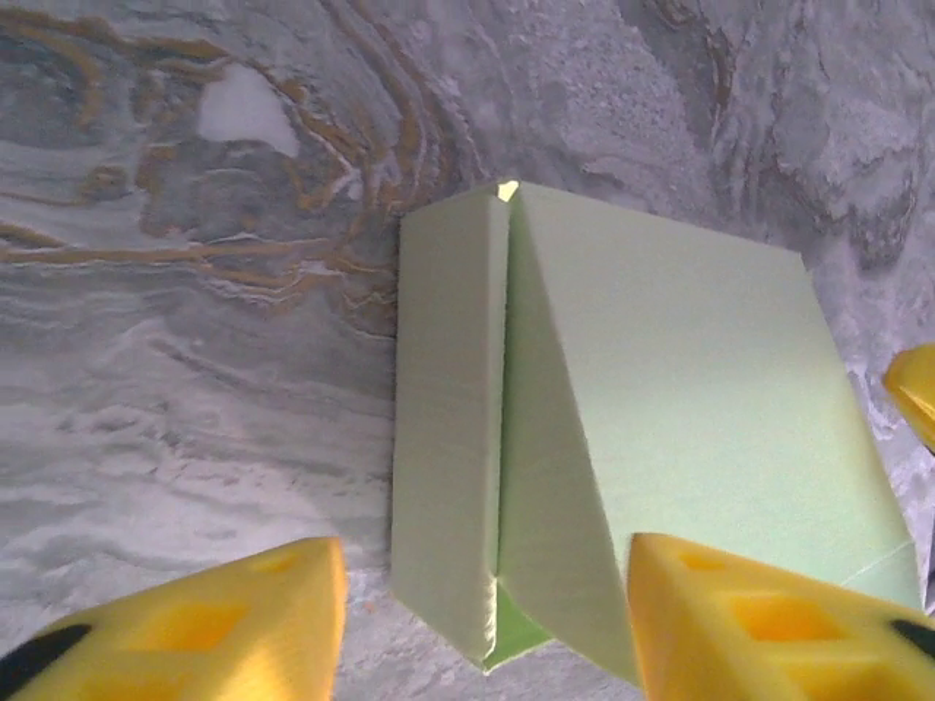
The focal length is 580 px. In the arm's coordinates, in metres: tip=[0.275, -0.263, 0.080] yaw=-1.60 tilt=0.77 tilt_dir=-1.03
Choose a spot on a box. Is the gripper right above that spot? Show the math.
Box: at (658, 411)
Spot straight below the gripper: (319, 479)
Error right in the image: about 0.054 m
Error up in the image: about 0.019 m
Image right, in the arm's axes = (cos(yaw), sin(yaw)) = (cos(-1.60), sin(-1.60)) = (-0.029, -1.000)
Image up, in the arm's axes = (-sin(yaw), cos(yaw)) = (1.000, -0.029)
Move = error right * image right + error up * image up = 0.054 * (-0.029, -1.000) + 0.019 * (1.000, -0.029) = (0.017, -0.055) m
Goal = tip + move = (0.275, -0.263) + (0.017, -0.055) = (0.292, -0.318) m
Length of the move = sqrt(0.017^2 + (-0.055)^2) = 0.058 m
Lined up (within 0.02 m)? 0.058 >= 0.02, so no
